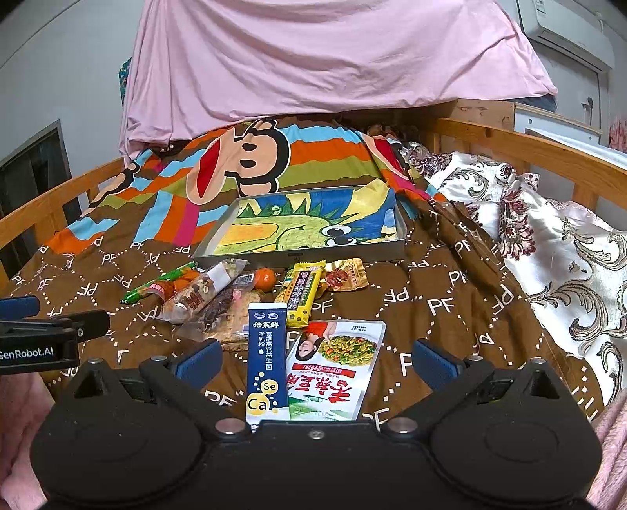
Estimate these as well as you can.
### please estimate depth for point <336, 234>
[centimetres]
53.5 centimeters

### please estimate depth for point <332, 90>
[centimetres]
80.6 centimeters

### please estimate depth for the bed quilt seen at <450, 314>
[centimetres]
28.2 centimeters

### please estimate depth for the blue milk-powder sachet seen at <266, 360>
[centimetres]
27.9 centimeters

